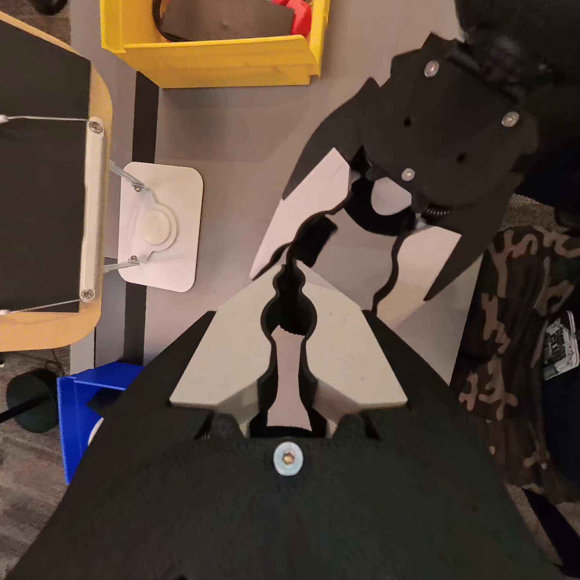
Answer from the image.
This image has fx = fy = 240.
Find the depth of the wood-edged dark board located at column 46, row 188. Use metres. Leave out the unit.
0.266
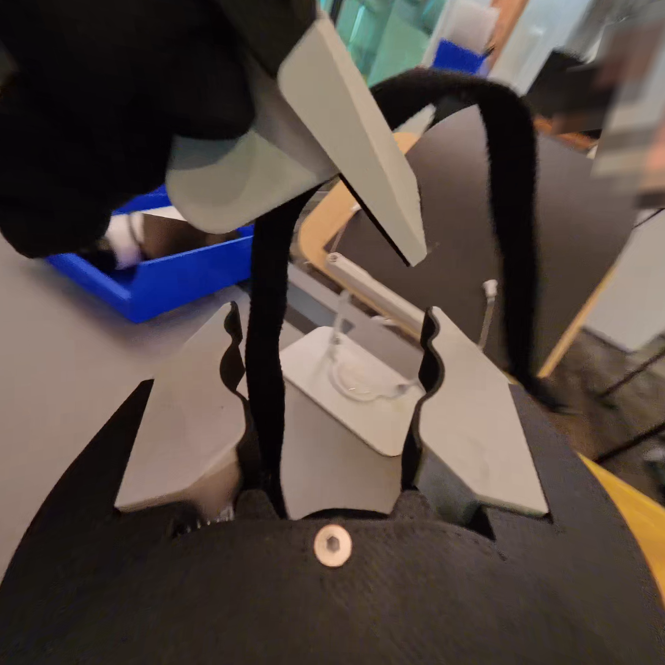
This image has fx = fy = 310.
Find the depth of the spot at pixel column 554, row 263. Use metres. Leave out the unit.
0.359
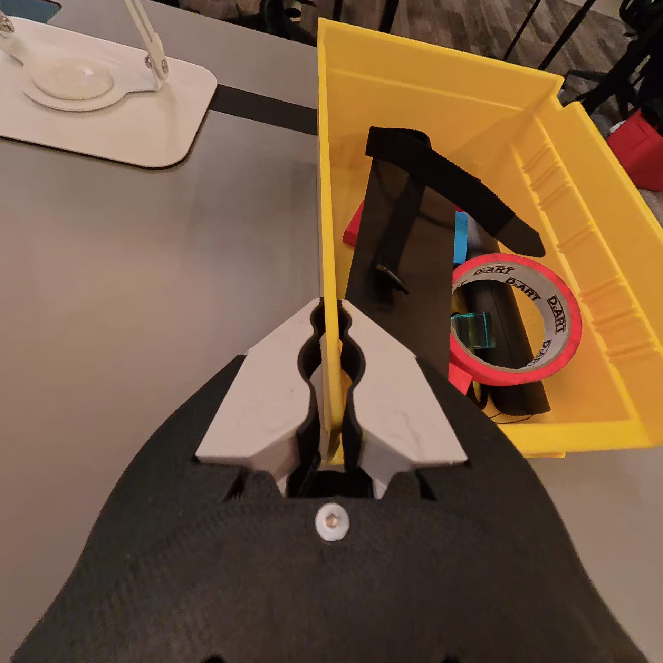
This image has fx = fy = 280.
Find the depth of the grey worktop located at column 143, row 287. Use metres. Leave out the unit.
0.205
